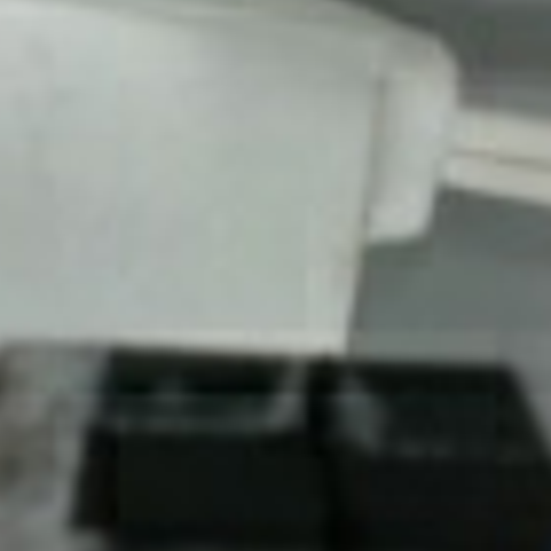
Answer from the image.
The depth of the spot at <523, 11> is 10.4 cm.
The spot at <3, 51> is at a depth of 8.1 cm.
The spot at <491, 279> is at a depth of 12.1 cm.
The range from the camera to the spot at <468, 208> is 11.6 cm.
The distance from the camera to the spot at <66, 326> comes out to 9.2 cm.
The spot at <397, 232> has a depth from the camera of 10.2 cm.
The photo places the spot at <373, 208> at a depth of 9.9 cm.
